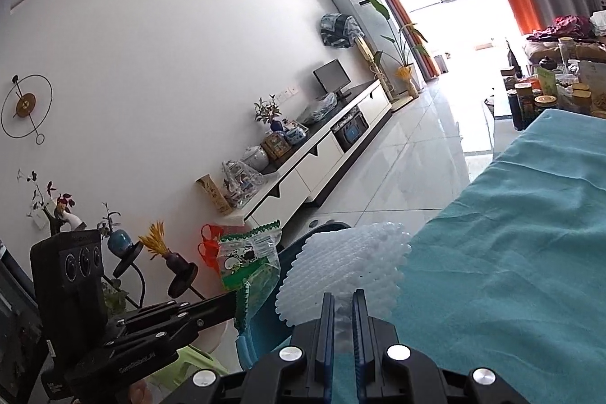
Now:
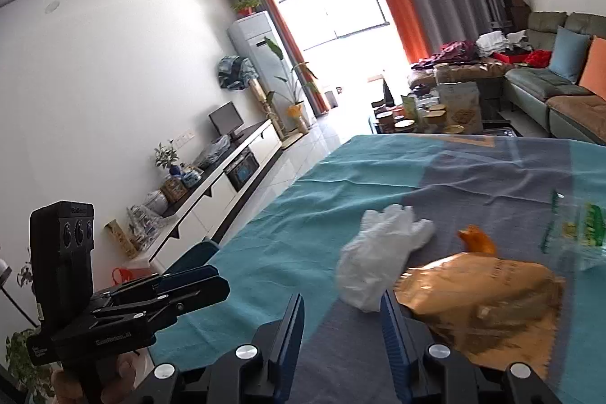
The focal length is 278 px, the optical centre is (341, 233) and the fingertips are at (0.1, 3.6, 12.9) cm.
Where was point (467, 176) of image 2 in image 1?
out of view
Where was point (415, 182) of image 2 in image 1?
out of view
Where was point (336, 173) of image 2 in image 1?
[555, 162]
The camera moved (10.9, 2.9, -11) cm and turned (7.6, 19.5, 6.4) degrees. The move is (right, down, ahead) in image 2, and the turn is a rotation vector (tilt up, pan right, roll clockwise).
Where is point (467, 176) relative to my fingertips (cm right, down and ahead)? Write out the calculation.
In image 1: out of view, so can't triangulate
Estimated depth: about 26.2 cm
Right of the camera: about 13.1 cm
Down from the camera: about -5.9 cm
Offset = (right, down, depth) - fingertips = (13.1, -5.9, 26.2) - (0.1, 3.6, 12.9) = (13.0, -9.5, 13.3) cm
Between the fingers? no
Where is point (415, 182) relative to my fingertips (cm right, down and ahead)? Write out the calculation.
In image 1: out of view, so can't triangulate
Estimated depth: about 28.5 cm
Right of the camera: about 7.9 cm
Down from the camera: about -5.4 cm
Offset = (right, down, depth) - fingertips = (7.9, -5.4, 28.5) - (0.1, 3.6, 12.9) = (7.8, -9.0, 15.6) cm
Between the fingers? no
